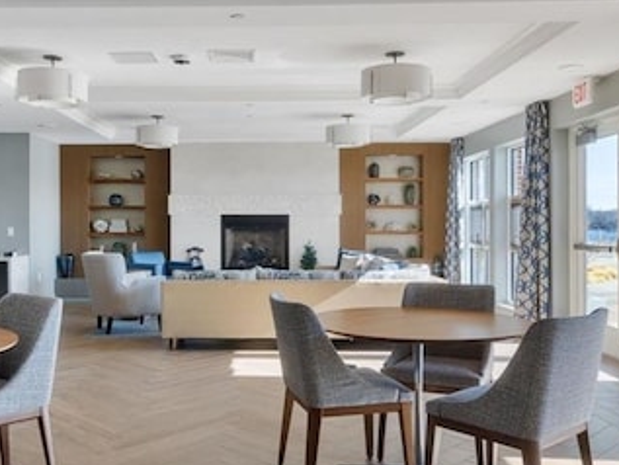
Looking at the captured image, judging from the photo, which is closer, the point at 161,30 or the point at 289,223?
the point at 161,30

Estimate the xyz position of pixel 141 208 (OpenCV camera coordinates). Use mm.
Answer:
(-2706, -393, 10431)

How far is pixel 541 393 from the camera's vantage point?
8.26 ft

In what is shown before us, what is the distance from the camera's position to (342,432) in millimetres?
3845

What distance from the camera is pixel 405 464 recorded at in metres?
3.12

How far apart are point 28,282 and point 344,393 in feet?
22.7

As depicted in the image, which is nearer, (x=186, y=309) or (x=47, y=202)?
(x=186, y=309)

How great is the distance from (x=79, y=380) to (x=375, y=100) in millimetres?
3012

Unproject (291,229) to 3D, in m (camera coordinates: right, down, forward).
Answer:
(-0.30, -0.05, 10.33)

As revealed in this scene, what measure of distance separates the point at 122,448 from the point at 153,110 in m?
4.65

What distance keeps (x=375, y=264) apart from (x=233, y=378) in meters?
2.49

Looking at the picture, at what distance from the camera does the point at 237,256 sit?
10459 millimetres

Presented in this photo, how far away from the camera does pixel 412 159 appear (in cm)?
1079

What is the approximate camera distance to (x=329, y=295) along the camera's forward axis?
605 centimetres

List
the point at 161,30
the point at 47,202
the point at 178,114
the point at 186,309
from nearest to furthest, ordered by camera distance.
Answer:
the point at 161,30, the point at 186,309, the point at 178,114, the point at 47,202

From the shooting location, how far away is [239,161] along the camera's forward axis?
10.3m

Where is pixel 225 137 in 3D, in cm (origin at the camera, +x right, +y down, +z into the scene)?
(-127, -142, 984)

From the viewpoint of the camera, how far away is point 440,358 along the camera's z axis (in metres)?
3.58

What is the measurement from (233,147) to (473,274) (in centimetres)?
410

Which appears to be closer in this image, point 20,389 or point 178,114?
point 20,389

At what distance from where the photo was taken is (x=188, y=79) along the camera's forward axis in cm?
622

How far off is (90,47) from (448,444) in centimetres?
375

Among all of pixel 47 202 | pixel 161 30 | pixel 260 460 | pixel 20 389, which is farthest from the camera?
pixel 47 202
